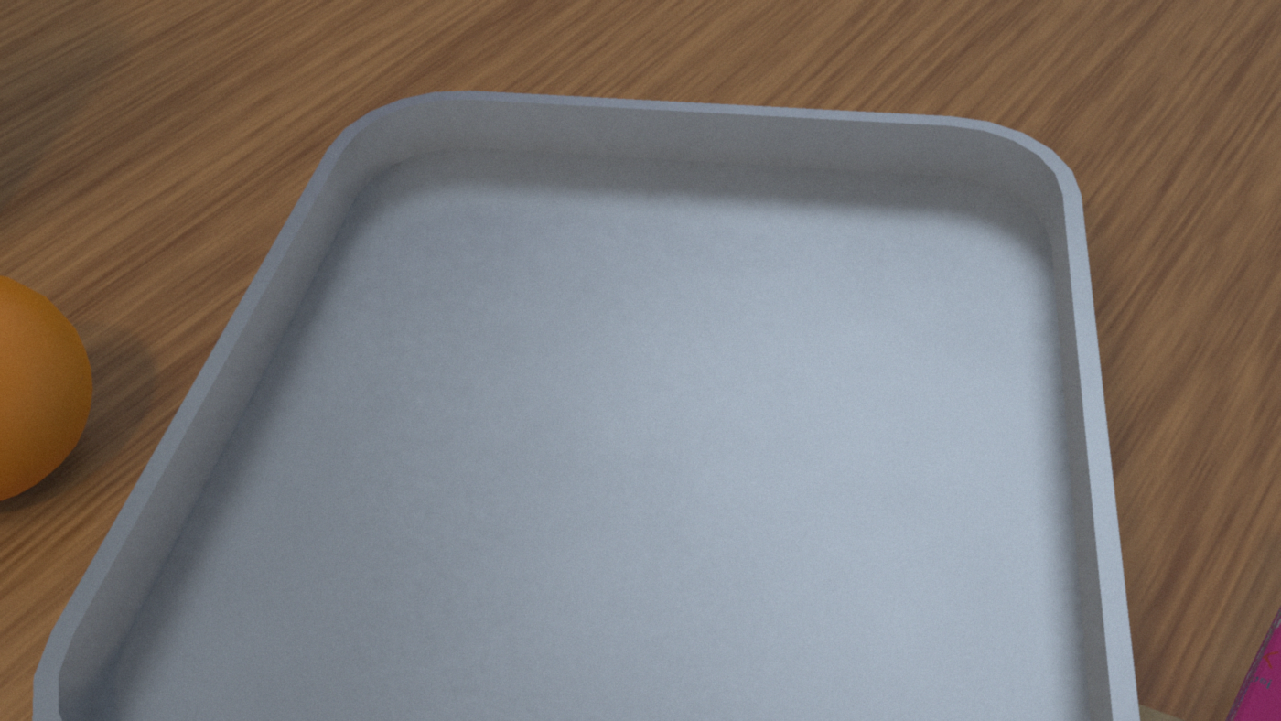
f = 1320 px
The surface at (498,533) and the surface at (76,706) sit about ten centimetres from each other.
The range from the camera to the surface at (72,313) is thirty-nine centimetres.
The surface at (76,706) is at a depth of twenty-eight centimetres.
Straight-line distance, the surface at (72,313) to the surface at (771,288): twenty-one centimetres.
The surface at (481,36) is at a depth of fifty centimetres.
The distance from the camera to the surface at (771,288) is thirty-eight centimetres.
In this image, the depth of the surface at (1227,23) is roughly forty-eight centimetres.
